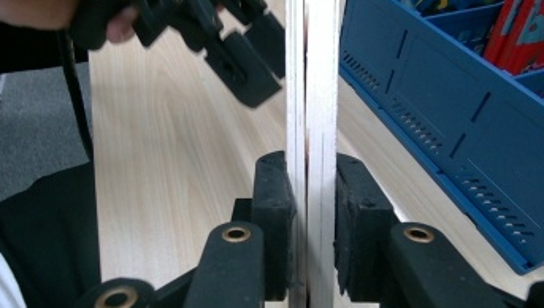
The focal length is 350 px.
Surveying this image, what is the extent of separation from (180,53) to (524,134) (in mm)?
327

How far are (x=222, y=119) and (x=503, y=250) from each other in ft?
0.769

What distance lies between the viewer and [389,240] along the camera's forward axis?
72mm

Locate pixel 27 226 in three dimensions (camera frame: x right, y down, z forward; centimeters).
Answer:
(-20.7, 6.1, 29.1)

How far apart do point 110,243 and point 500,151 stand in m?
0.257

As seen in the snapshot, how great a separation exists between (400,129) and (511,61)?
0.326ft

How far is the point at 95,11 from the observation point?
20.6cm

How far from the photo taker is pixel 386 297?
0.249 feet

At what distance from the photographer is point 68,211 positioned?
0.996 ft

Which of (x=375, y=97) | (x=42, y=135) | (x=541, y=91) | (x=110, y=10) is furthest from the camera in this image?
(x=42, y=135)

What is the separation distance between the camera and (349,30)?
0.329 meters

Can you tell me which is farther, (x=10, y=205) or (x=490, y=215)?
(x=10, y=205)

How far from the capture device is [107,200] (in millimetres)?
251

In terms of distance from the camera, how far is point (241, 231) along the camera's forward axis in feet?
0.230

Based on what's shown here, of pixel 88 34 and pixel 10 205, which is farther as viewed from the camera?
pixel 10 205

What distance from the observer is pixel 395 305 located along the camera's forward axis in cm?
7.2

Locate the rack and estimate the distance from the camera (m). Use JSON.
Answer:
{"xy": [463, 140], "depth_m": 0.238}

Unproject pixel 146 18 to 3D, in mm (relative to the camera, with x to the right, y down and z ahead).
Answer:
(-57, -62, 159)
